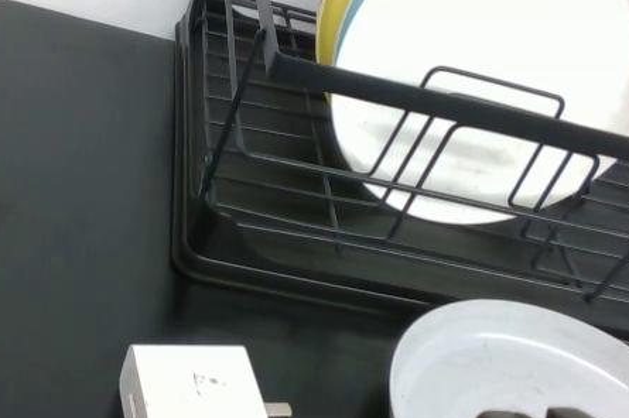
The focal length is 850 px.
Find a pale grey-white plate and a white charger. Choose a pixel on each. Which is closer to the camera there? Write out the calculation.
Pale grey-white plate: pixel (527, 394), depth ≈ 46.2 cm
White charger: pixel (192, 404), depth ≈ 36.4 cm
Comparison: 36.4 < 46.2
Answer: white charger
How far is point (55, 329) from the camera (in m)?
0.416
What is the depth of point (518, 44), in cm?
47.4
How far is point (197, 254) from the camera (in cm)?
46.6
